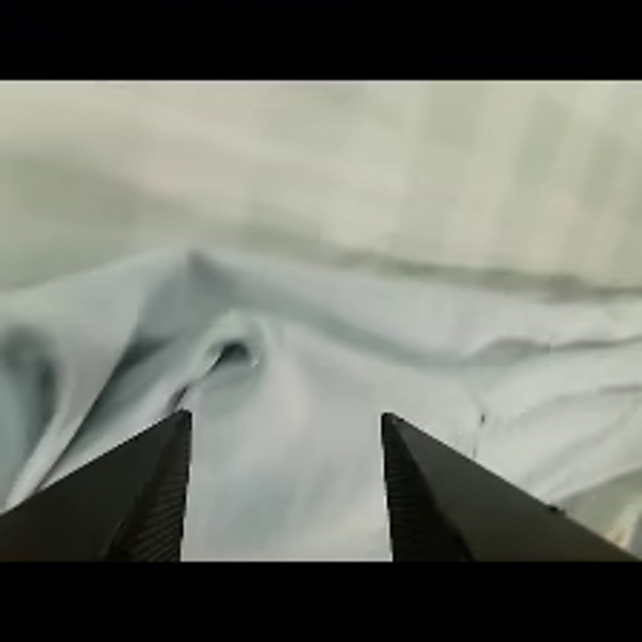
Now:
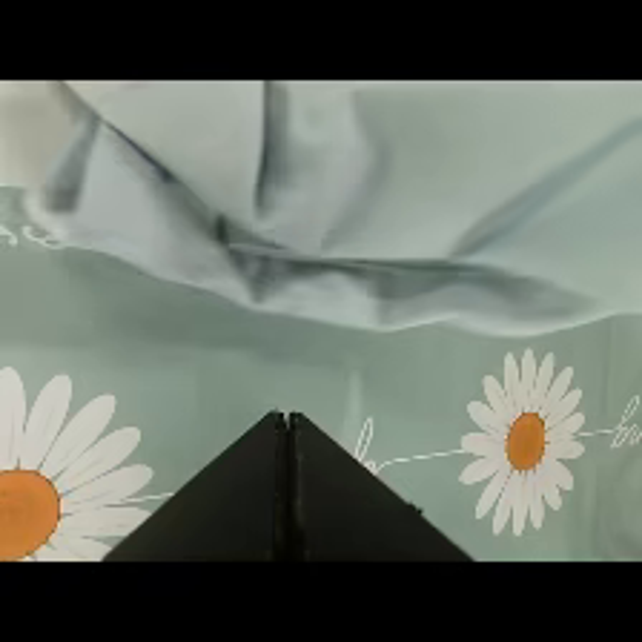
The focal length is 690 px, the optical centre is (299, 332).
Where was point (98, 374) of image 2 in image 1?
out of view
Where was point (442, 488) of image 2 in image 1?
out of view
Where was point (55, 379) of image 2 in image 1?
out of view
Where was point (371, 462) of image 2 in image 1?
out of view
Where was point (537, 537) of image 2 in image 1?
out of view
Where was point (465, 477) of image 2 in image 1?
out of view
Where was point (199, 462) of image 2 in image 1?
out of view
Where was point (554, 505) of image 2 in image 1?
out of view
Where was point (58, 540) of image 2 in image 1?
out of view
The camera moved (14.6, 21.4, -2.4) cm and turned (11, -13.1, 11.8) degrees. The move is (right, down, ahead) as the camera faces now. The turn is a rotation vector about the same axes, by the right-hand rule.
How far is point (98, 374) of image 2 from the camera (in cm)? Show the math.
In image 1: out of view, so can't triangulate
Depth by eye ≈ 29.4 cm
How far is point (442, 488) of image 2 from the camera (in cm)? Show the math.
In image 1: out of view, so can't triangulate
Depth by eye ≈ 40.6 cm
